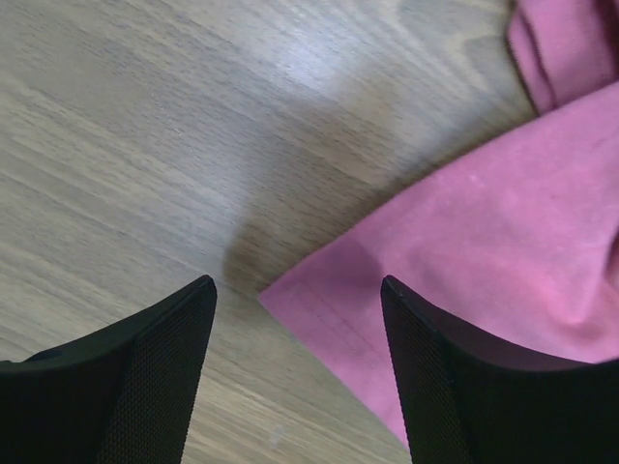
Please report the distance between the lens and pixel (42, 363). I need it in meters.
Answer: 0.066 m
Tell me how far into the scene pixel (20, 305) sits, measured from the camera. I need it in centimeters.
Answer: 17.4 cm
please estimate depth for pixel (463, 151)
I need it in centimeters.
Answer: 13.9 cm
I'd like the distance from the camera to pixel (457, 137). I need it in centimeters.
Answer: 13.8 cm
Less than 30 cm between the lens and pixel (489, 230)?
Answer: yep
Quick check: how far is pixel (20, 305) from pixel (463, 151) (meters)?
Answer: 0.205 m
